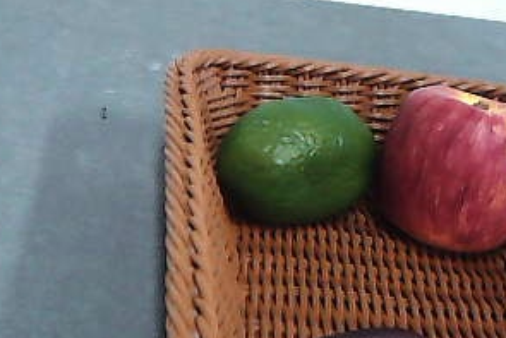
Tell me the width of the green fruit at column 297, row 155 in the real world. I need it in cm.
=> 7.3 cm
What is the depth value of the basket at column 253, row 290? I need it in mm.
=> 322 mm
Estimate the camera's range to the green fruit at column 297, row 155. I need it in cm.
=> 33.5 cm
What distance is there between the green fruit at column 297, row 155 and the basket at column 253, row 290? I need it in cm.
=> 6.2 cm
